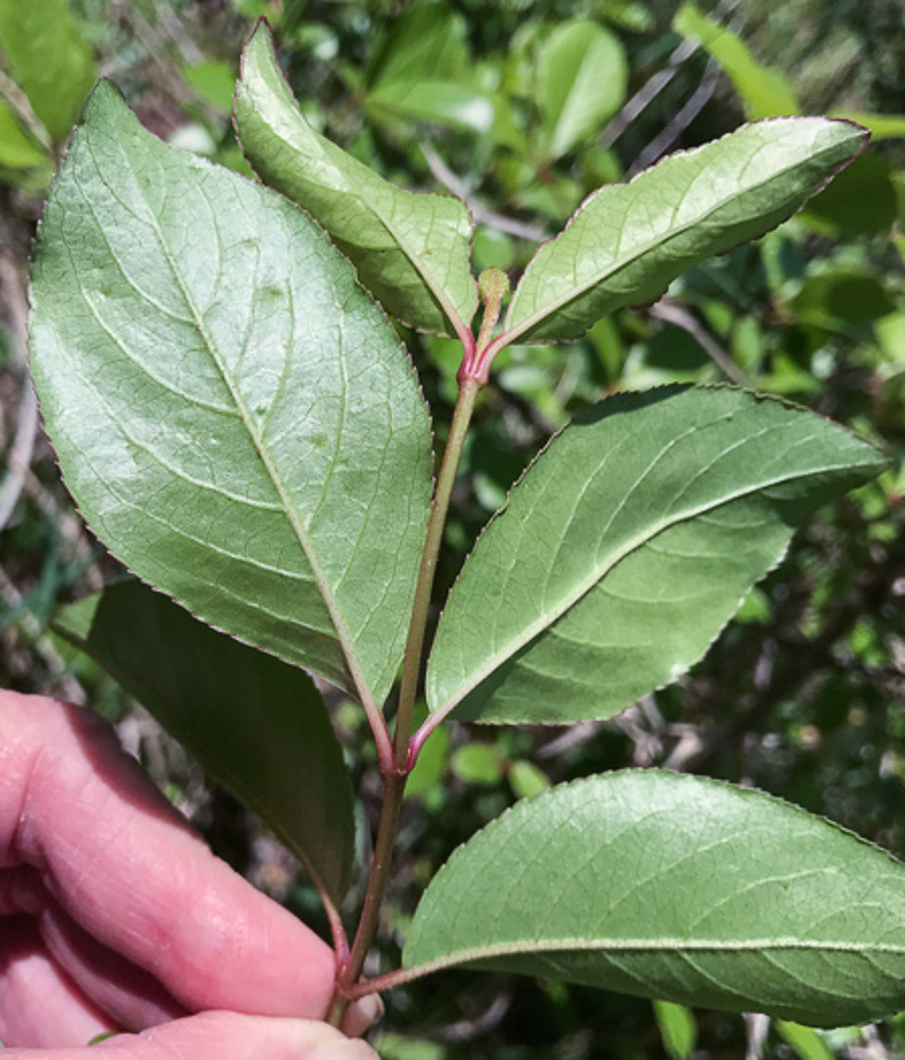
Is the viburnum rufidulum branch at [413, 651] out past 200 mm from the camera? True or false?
false
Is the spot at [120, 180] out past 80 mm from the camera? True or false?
true
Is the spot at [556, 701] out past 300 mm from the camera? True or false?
false
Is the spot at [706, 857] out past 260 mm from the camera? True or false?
false
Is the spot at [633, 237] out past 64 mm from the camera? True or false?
true
